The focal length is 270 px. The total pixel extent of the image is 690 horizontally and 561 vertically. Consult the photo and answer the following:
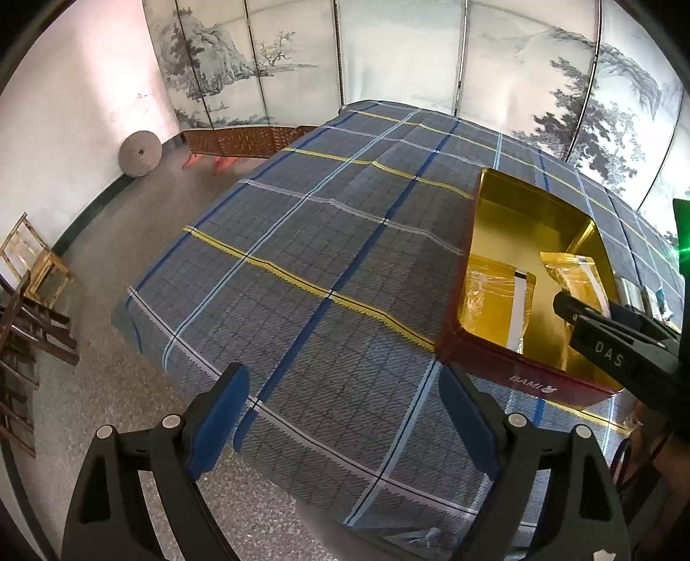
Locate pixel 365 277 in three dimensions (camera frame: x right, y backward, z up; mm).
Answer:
(19, -238, 14)

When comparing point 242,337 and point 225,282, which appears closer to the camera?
point 242,337

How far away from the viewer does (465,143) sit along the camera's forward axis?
1.335 ft

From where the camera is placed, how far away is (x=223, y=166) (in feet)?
5.432

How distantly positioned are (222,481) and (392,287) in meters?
0.812

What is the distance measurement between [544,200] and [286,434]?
373 millimetres

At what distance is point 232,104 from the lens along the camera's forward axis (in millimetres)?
1186

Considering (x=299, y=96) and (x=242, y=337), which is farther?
(x=299, y=96)

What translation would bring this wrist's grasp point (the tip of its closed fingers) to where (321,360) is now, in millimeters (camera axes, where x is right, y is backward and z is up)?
(-17, -65, -16)

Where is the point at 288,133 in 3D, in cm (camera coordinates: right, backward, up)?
(-30.8, -125.9, 88.5)

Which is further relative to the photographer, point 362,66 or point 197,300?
point 362,66

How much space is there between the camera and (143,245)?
1263 mm

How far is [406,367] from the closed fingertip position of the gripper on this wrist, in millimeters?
78

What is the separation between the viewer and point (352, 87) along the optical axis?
894 mm

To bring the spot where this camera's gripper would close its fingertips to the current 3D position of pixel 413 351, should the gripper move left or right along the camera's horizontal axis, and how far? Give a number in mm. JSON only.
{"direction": "right", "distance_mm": 53}

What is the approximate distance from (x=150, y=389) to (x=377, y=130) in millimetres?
1116

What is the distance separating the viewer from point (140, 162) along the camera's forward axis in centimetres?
173.9

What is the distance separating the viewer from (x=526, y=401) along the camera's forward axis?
16.5 centimetres

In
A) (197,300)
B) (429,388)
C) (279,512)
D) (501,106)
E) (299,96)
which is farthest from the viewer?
(299,96)

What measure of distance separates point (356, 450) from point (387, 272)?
0.504ft

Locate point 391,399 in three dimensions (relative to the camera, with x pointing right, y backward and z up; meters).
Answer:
(0.034, -0.175, -0.075)

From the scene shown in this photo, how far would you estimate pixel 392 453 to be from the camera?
15.1cm

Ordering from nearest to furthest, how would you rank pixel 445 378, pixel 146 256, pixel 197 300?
1. pixel 445 378
2. pixel 197 300
3. pixel 146 256

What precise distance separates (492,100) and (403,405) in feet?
3.623

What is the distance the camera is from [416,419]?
0.545 ft

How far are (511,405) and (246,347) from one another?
219mm

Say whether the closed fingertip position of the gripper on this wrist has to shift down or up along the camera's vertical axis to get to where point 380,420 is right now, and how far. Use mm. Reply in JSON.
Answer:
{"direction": "down", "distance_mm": 52}
